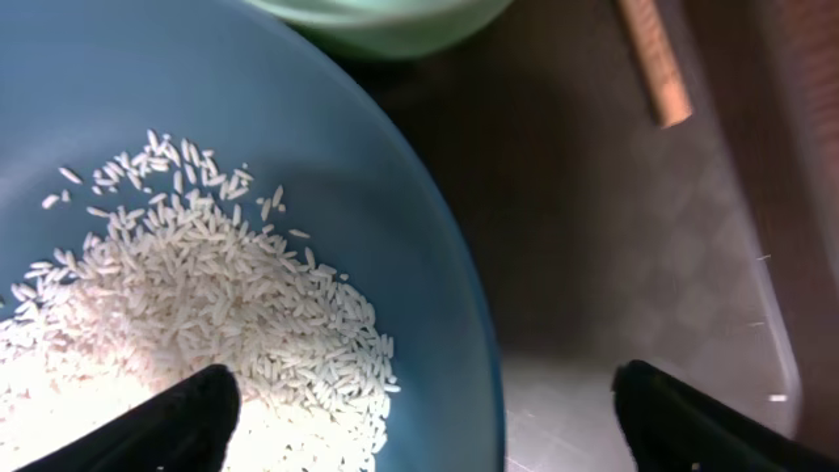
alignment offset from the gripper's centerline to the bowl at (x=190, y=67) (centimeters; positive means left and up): [6.0, 6.3]
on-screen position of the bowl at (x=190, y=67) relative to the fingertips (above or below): above
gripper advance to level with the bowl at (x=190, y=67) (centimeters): 4.8
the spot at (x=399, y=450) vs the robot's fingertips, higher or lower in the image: lower
